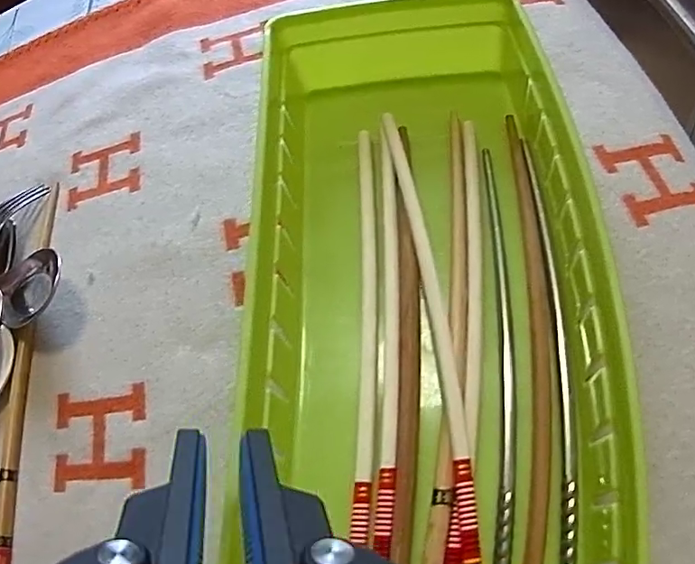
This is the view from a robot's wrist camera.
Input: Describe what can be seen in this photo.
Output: A bright green plastic tray holding wooden, cream and metal chopsticks sits on a pale cloth patterned with orange H shapes. Some cutlery, including a spoon and a fork, lies at the left edge along with a wooden stick. The dark jaws of a gripper show at the bottom.
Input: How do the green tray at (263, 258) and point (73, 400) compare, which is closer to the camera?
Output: green tray at (263, 258)
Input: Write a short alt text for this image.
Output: A gripper reaches toward a green tray of assorted chopsticks on a patterned cloth.
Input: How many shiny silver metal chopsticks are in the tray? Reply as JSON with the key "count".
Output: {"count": 2}
